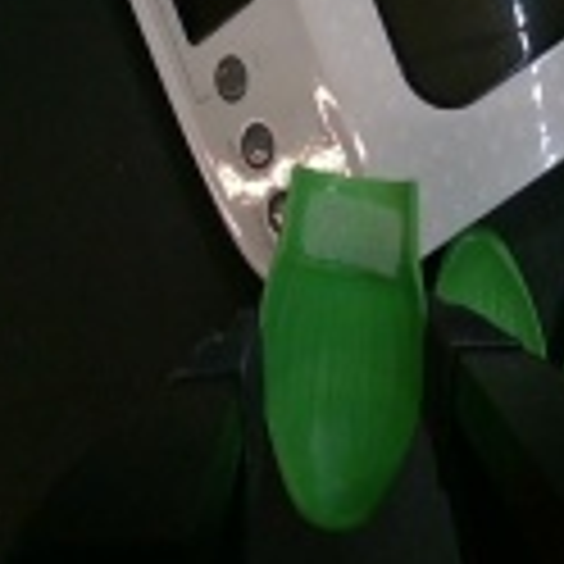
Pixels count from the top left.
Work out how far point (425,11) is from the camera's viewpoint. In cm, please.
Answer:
18.0 cm
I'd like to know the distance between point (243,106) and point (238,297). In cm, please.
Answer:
4.4 cm
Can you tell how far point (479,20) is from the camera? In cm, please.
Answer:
18.0 cm
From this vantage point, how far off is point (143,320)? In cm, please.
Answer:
20.7 cm
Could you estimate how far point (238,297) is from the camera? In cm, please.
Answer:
20.4 cm
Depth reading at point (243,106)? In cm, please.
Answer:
18.1 cm
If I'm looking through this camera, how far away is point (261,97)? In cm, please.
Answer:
18.0 cm
